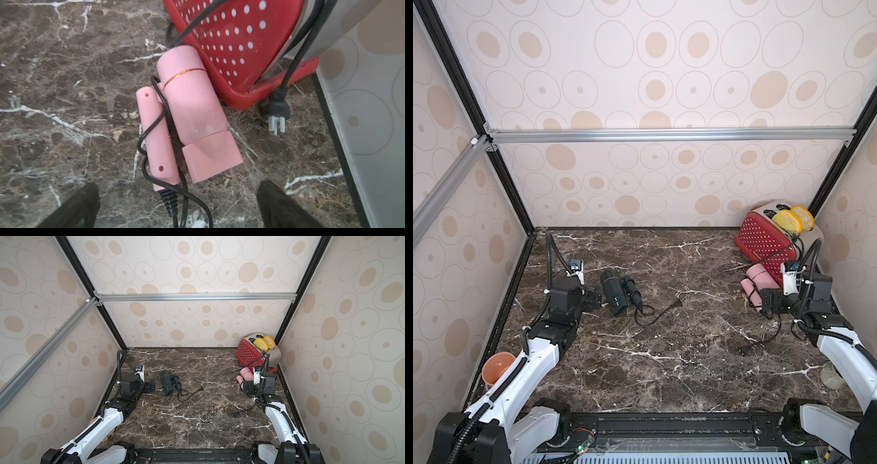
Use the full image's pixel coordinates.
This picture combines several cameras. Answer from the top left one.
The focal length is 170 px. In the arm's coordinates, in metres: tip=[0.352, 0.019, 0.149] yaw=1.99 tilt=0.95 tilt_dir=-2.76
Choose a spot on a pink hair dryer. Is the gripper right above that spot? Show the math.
Pink hair dryer: at (188, 103)
Where the gripper would land: (174, 190)
Offset right in the picture ≈ 0.015 m
Offset up in the picture ≈ 0.090 m
Picture right, in the arm's axes = (cos(yaw), sin(yaw)) = (cos(1.99), sin(1.99)) = (-0.407, 0.913)
Picture up, in the arm's axes = (-sin(yaw), cos(yaw)) = (-0.913, -0.407)
Move = offset right × picture right + offset up × picture up = 0.015 × (-0.407, 0.913) + 0.090 × (-0.913, -0.407) = (-0.088, -0.023) m
Target = tip + move = (0.352, 0.019) + (-0.088, -0.023) = (0.264, -0.004) m
Length of the move = √((-0.088)² + (-0.023)²) = 0.091 m
Lined up (within 0.02 m)? 0.091 ≥ 0.02, so no
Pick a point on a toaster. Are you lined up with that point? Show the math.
Toaster: at (237, 26)
Where the gripper would land: (174, 190)
Offset right in the picture ≈ 0.060 m
Offset up in the picture ≈ 0.142 m
Picture right, in the arm's axes = (cos(yaw), sin(yaw)) = (cos(1.99), sin(1.99)) = (-0.407, 0.913)
Picture up, in the arm's axes = (-sin(yaw), cos(yaw)) = (-0.913, -0.407)
Move = offset right × picture right + offset up × picture up = 0.060 × (-0.407, 0.913) + 0.142 × (-0.913, -0.407) = (-0.154, -0.003) m
Target = tip + move = (0.352, 0.019) + (-0.154, -0.003) = (0.198, 0.016) m
Length of the move = √((-0.154)² + (-0.003)²) = 0.154 m
Lined up (within 0.02 m)? 0.154 ≥ 0.02, so no
